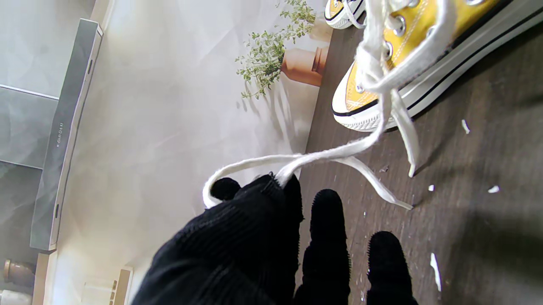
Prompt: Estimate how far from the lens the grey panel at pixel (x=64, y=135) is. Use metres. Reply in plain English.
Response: From the lens, the grey panel at pixel (x=64, y=135) is about 0.519 metres away.

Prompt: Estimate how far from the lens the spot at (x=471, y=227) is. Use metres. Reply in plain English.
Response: From the lens, the spot at (x=471, y=227) is about 0.107 metres away.

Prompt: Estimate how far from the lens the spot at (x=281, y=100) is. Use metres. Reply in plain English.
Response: From the lens, the spot at (x=281, y=100) is about 0.564 metres away.

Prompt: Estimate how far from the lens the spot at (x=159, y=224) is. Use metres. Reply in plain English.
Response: From the lens, the spot at (x=159, y=224) is about 0.541 metres away.

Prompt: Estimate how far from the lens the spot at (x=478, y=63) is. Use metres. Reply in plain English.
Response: From the lens, the spot at (x=478, y=63) is about 0.125 metres away.

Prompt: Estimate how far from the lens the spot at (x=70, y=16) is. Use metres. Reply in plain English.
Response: From the lens, the spot at (x=70, y=16) is about 0.519 metres away.

